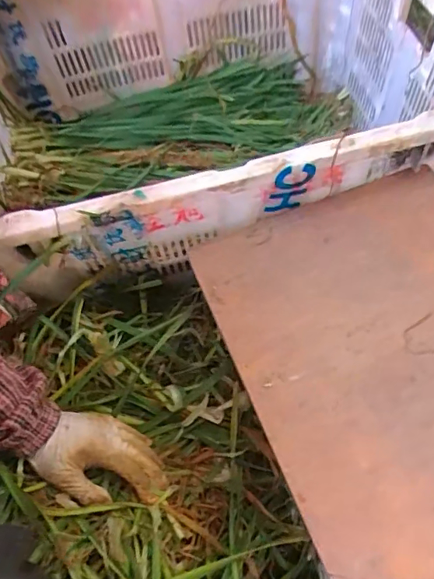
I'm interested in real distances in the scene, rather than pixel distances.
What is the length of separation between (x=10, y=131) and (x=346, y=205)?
22.58 inches

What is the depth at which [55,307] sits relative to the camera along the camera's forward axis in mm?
685

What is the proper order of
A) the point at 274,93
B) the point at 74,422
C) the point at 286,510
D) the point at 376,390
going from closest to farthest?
the point at 376,390 → the point at 74,422 → the point at 286,510 → the point at 274,93

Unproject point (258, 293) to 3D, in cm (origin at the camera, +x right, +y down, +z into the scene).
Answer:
(4.8, 0.7, 55.5)

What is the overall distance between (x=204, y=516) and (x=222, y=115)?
2.228 feet

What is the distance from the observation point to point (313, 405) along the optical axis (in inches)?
18.72

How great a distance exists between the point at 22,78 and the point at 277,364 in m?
0.674

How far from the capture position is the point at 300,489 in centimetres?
43.1

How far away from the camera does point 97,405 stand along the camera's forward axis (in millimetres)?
592

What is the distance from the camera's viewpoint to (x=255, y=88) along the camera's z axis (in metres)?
0.951

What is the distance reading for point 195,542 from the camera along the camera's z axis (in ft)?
1.645

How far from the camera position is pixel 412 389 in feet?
1.549

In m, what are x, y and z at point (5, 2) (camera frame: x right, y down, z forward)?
(-0.301, -0.403, 0.768)

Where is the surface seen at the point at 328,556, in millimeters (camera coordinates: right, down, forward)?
(99, 237, 401)

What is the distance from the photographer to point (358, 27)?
0.896 m

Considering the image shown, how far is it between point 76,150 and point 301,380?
0.558m

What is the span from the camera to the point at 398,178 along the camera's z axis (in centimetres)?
63.1

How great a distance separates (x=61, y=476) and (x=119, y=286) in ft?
0.892

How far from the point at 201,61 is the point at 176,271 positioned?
1.421 ft

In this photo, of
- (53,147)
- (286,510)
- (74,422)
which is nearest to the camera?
(74,422)

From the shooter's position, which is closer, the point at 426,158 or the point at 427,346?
the point at 427,346

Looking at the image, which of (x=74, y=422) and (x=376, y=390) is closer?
(x=376, y=390)

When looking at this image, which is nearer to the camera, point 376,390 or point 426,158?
point 376,390
